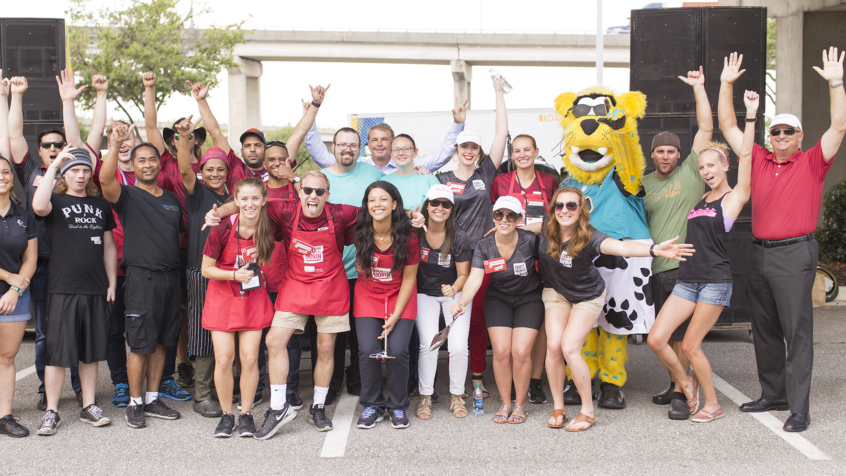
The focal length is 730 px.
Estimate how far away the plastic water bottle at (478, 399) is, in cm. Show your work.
Endpoints: (478, 386), (478, 416)
Real size ~ 20.8 cm
Apparent size = 416 - 386 = 30 px
Distance = focal length * real size / apparent size = 730 * 20.8 / 30 = 506.1 cm
